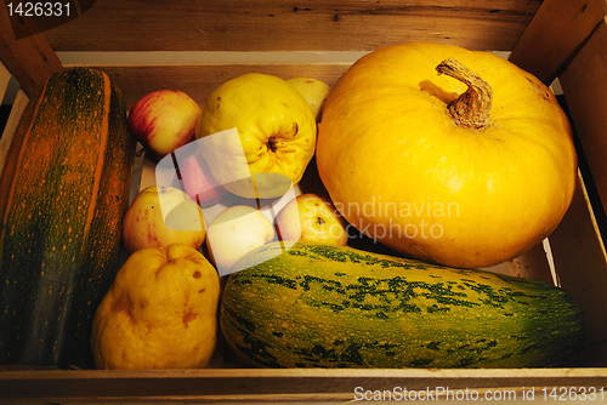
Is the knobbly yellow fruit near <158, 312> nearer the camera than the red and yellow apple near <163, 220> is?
yes
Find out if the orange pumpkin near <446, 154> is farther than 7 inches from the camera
yes
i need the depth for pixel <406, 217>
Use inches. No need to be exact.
approx. 13 inches
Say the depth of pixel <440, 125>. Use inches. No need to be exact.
approx. 14 inches
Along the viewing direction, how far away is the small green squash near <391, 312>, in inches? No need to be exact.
approx. 12 inches
